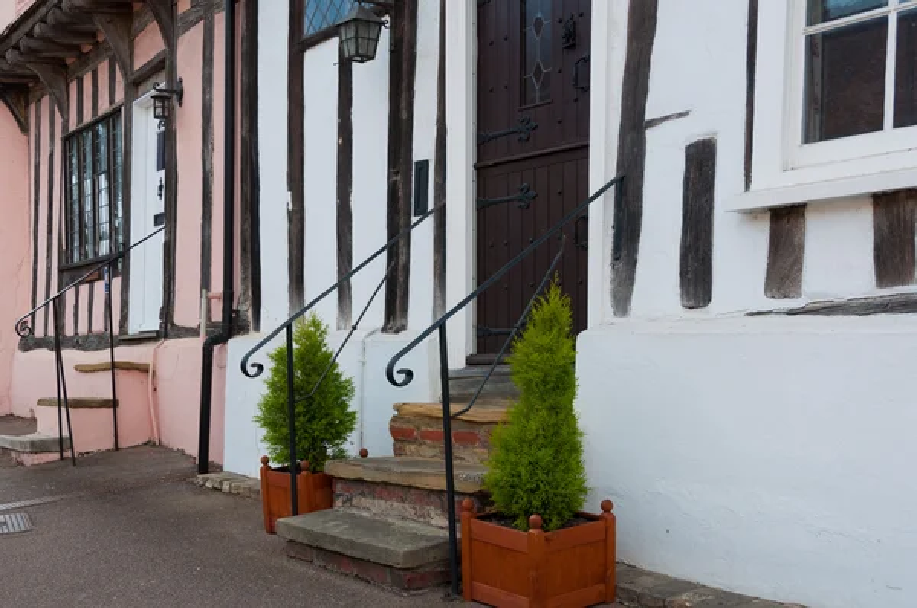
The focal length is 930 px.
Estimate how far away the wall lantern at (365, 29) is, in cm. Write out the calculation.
Opposite edges: (361, 2), (361, 63)
True size ≈ 34.7 cm
Size in pixels = 63 − 2 = 61 px
Depth = focal length × true size / size in pixels = 930 × 34.7 / 61 = 529.0 cm
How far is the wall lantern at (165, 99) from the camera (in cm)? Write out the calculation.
Opposite edges: (180, 77), (159, 121)
True size ≈ 41.0 cm
Size in pixels = √((180 − 159)² + (121 − 77)²) = 49 px
Depth = focal length × true size / size in pixels = 930 × 41.0 / 49 = 778.2 cm
